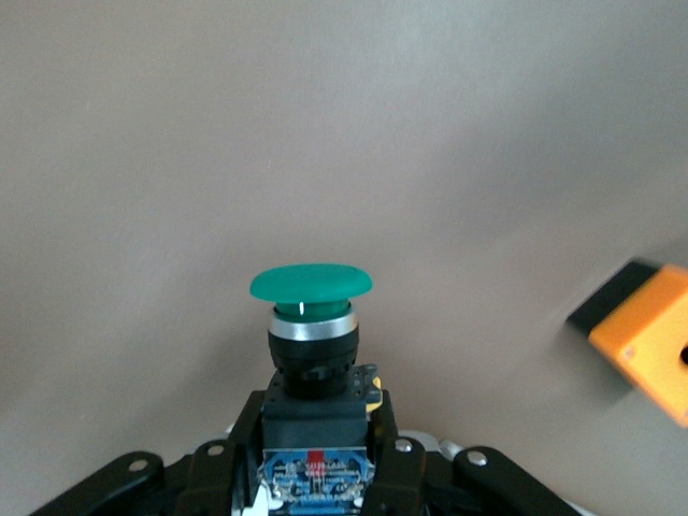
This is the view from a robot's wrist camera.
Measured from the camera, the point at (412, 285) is 319 mm away.
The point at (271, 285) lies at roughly 130 mm from the camera.
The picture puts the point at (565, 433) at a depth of 350 mm.
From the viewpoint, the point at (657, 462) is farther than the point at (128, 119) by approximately 71 mm.
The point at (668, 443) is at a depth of 355 mm.
